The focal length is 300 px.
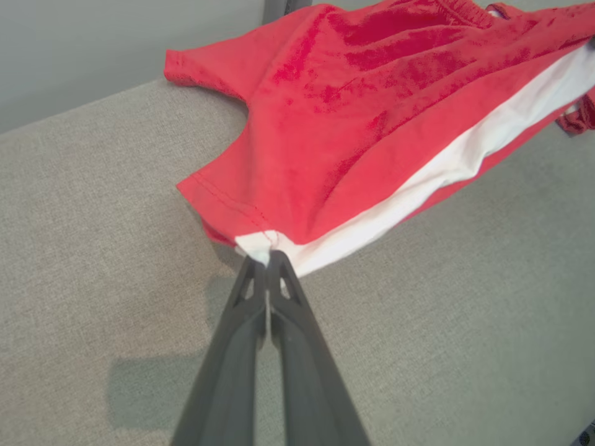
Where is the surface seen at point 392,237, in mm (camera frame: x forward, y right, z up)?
(273, 82, -13)

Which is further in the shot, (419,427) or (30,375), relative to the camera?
(419,427)

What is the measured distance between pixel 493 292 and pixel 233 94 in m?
0.297

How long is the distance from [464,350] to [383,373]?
0.254 feet

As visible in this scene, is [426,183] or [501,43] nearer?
[426,183]

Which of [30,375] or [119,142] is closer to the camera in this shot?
[30,375]

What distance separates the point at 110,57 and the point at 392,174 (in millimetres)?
529

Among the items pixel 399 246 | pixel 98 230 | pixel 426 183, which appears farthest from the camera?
pixel 399 246

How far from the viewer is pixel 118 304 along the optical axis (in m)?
0.215

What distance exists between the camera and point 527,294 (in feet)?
0.957

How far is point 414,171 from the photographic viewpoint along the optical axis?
179mm

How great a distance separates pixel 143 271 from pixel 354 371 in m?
0.181

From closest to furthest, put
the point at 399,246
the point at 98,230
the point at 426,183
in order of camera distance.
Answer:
1. the point at 426,183
2. the point at 98,230
3. the point at 399,246

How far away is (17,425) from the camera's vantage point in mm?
181

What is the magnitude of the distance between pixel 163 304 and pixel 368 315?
162mm

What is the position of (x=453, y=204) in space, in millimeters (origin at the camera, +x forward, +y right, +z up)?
(296, 146, 17)

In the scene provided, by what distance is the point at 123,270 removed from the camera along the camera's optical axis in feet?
0.732

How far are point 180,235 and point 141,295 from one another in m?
0.055

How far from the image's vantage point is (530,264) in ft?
0.984

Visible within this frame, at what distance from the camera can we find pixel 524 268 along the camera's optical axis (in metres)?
0.297

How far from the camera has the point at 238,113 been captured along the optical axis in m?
0.287

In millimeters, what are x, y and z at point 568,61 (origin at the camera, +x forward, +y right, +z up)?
(200, 171, 102)

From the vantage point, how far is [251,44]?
30.8 centimetres
